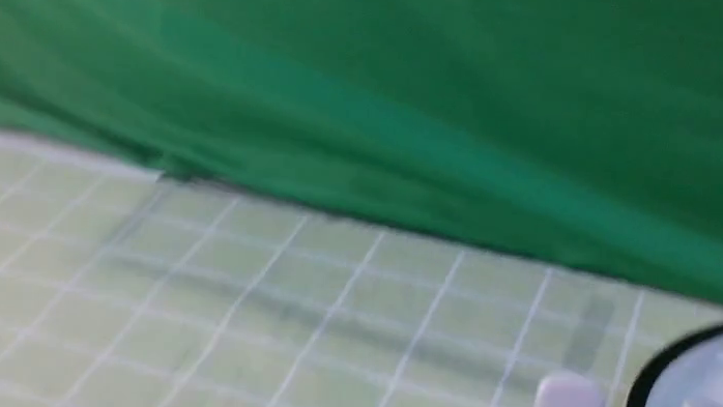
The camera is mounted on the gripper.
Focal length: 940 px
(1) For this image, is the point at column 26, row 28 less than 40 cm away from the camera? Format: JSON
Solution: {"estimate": false}
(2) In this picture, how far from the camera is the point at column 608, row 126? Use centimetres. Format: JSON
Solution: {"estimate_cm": 48.5}
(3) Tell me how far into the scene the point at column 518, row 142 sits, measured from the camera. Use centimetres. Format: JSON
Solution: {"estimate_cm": 51.0}
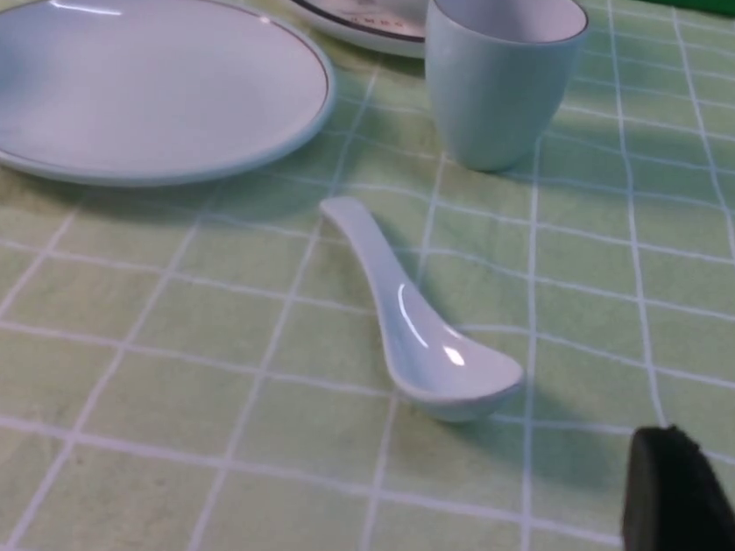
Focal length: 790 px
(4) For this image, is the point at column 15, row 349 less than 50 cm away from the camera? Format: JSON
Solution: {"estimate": true}
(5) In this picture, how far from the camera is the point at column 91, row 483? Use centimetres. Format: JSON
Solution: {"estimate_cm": 25.3}
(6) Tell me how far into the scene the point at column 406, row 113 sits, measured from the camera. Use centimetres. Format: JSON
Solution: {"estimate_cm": 43.4}
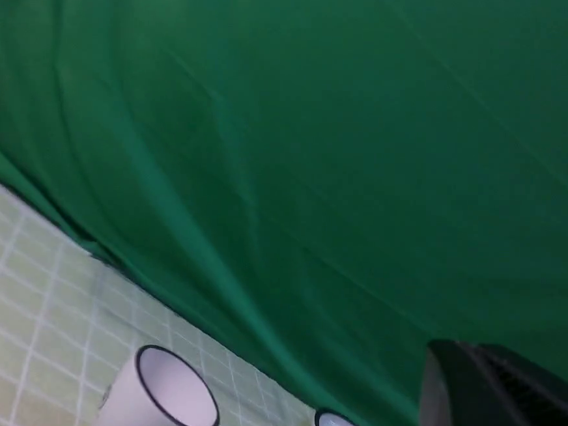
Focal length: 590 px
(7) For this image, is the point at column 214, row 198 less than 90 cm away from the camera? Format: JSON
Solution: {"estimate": true}
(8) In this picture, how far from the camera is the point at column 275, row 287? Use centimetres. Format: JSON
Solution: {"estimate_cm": 72.0}
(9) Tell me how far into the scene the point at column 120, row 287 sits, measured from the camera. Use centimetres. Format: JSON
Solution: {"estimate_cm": 62.4}
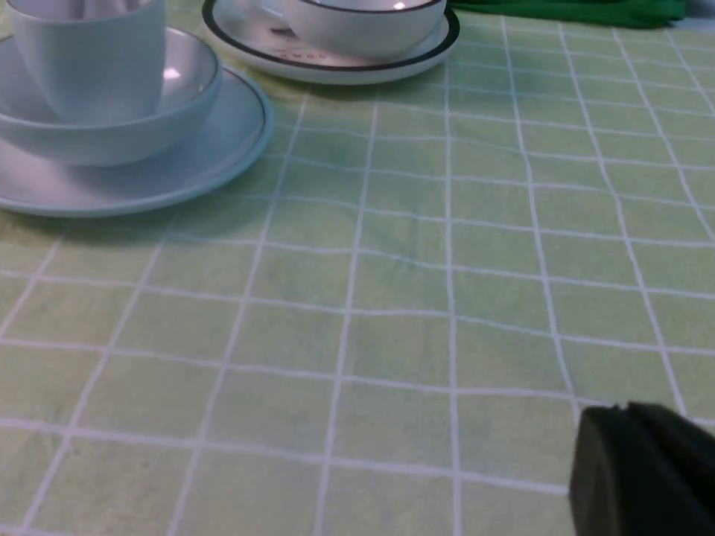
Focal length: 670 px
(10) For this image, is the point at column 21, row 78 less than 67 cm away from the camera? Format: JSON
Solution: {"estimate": true}
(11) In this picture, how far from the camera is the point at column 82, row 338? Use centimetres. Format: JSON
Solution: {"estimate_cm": 29.2}
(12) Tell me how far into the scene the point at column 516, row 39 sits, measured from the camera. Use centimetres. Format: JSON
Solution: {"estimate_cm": 56.4}
